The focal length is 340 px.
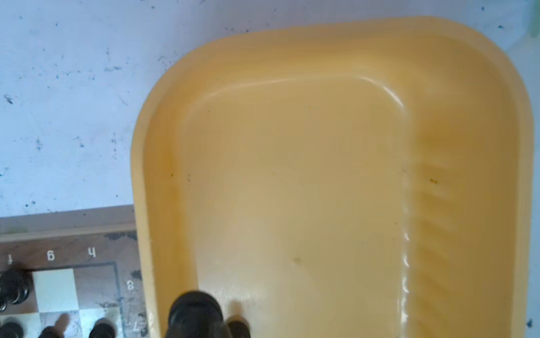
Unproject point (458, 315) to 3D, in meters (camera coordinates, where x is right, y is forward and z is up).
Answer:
(0.095, 0.209, -0.071)

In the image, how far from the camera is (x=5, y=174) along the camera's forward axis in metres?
0.184

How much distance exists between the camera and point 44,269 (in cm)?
18.5

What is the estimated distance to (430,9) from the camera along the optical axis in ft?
0.689

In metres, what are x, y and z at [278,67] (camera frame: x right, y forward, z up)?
(0.003, 0.189, 0.052)

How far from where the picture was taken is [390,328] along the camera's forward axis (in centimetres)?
24.4

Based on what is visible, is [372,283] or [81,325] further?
[372,283]

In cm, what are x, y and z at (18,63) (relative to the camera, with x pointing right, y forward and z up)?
(-14.9, 17.3, 5.9)

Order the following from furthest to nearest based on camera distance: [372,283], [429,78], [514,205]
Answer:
[372,283] → [429,78] → [514,205]

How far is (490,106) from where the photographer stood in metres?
0.165

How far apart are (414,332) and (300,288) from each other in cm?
7.5

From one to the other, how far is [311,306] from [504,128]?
0.138 metres

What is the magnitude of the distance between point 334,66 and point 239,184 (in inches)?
3.27

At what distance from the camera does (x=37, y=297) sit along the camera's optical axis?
188mm

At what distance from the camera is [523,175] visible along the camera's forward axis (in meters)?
0.163

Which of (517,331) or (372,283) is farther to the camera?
(372,283)

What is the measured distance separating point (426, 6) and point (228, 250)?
0.174m

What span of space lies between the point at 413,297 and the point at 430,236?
0.042m

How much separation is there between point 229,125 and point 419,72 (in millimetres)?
100

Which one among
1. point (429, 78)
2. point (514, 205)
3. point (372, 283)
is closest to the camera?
point (514, 205)

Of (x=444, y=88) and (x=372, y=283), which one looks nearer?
(x=444, y=88)

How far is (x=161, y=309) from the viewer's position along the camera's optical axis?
15.3 cm

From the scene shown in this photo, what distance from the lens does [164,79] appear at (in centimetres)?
12.9
